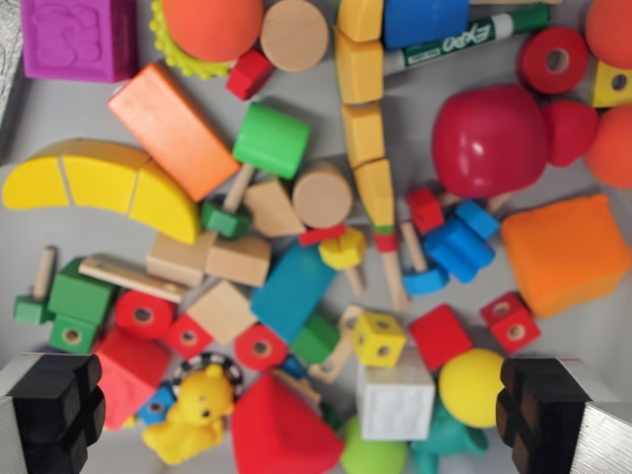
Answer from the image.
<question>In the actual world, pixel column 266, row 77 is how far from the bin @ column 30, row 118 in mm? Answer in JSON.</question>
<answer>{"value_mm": 176}</answer>
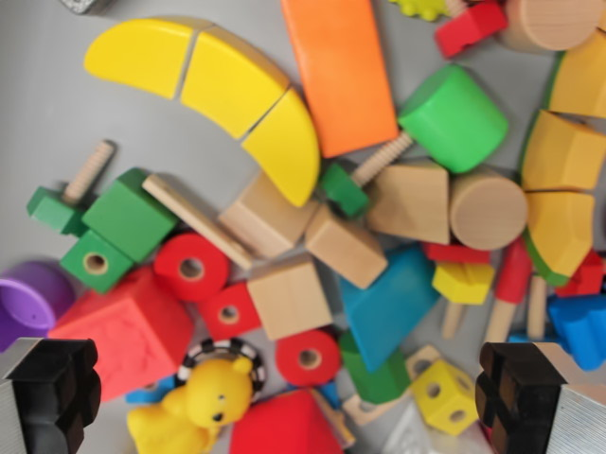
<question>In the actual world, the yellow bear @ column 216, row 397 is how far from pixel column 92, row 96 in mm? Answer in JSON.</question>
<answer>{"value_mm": 200}</answer>
